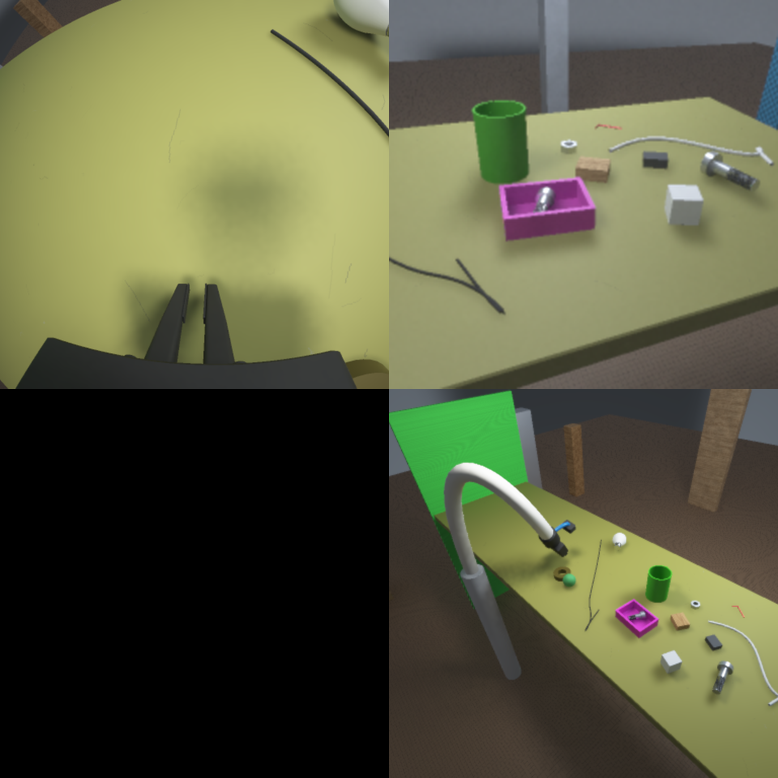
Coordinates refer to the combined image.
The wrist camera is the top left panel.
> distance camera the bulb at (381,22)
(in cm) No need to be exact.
The bulb at (381,22) sits about 9 centimetres away.
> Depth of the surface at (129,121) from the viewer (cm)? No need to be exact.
The surface at (129,121) sits about 17 centimetres away.
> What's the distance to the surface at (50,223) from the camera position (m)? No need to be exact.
Roughly 0.17 metres from the viewpoint.
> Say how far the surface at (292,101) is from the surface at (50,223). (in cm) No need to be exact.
Somewhere around 21 centimetres.
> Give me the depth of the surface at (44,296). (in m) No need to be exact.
The surface at (44,296) sits about 0.16 metres away.
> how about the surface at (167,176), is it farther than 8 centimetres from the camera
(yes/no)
yes
